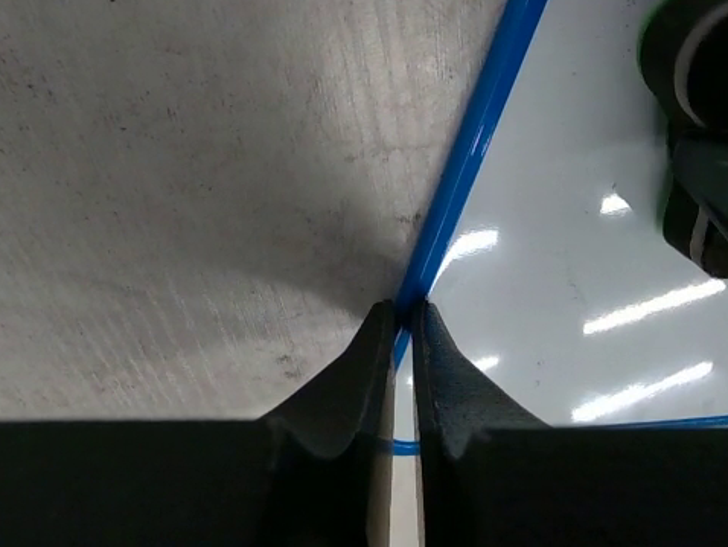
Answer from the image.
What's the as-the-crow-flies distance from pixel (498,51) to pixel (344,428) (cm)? Pixel (498,51) and pixel (344,428) are 7.9 cm apart.
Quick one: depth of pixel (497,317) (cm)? Seen from the camera, pixel (497,317) lies at a depth of 16.3 cm.
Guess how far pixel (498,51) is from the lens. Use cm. Along the camera's viewing axis, pixel (498,51) is 11.4 cm out.
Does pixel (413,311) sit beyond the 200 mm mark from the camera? No.
